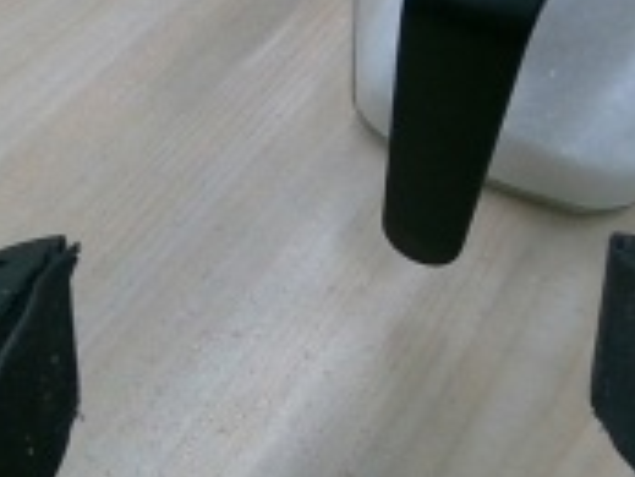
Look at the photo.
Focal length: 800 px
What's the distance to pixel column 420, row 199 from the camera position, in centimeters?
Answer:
14.0 centimeters
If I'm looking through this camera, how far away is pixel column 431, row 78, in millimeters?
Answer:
123 millimeters
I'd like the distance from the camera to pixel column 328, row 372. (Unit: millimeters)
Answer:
158 millimeters
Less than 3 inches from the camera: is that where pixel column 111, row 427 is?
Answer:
no
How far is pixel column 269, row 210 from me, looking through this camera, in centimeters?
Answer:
18.0 centimeters
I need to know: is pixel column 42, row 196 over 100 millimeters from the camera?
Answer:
yes
